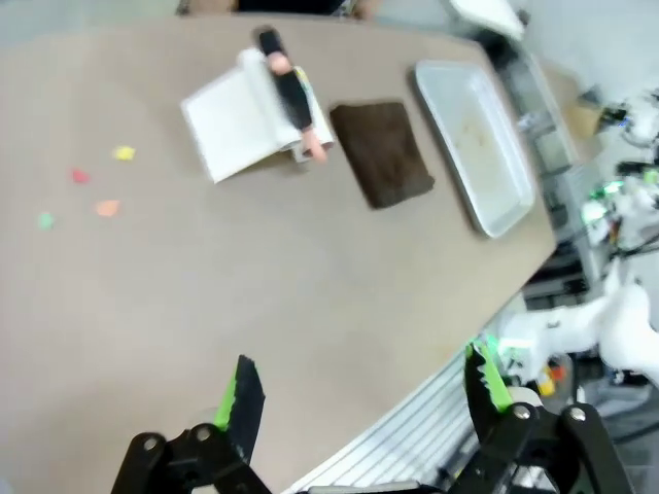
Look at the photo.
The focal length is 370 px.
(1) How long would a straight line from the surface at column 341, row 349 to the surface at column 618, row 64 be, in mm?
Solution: 3650
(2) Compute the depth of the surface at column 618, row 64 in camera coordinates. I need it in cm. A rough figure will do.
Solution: 228
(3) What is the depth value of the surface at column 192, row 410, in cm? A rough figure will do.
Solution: 33
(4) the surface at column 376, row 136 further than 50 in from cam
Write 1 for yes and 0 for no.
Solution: 0
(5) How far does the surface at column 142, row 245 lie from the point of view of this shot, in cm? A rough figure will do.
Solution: 33
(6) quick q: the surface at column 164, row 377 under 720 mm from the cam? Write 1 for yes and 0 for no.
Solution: 1
